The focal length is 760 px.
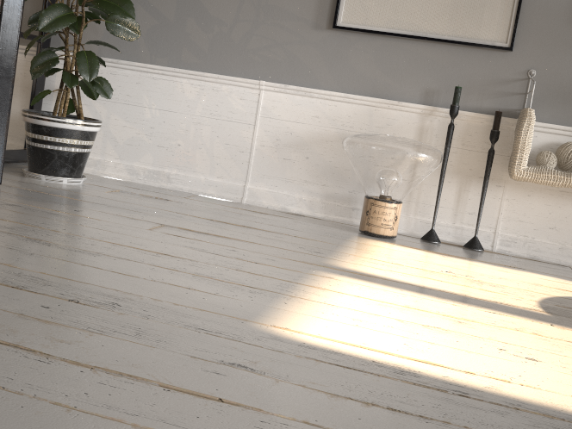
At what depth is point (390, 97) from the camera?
3526mm

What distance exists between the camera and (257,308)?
180cm

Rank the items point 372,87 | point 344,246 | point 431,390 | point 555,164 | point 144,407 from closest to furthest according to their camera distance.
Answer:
point 144,407 < point 431,390 < point 344,246 < point 555,164 < point 372,87

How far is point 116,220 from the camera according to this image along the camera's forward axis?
265cm

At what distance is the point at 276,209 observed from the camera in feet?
12.0

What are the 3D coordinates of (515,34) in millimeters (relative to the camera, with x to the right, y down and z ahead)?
(1004, -787, 3347)

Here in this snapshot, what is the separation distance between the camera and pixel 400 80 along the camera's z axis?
3510 millimetres

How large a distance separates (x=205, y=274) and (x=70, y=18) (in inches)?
60.0

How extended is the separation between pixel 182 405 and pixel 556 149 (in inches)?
104

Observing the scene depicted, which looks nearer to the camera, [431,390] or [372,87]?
[431,390]

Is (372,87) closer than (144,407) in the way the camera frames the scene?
No

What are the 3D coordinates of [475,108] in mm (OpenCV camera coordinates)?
(849, -476, 3447)

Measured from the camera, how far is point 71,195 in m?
3.04

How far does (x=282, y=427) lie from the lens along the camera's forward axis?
3.80 ft

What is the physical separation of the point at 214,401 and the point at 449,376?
21.8 inches

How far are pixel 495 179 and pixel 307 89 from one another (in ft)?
3.12

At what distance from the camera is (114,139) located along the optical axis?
3853mm

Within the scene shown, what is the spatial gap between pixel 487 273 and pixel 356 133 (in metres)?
1.04

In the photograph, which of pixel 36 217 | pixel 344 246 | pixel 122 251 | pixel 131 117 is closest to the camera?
pixel 122 251

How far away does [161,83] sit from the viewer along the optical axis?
3768mm

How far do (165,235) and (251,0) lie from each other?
1574 millimetres

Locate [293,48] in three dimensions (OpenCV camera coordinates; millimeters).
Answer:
(35, -791, 3605)

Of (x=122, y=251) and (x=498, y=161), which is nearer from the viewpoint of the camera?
(x=122, y=251)
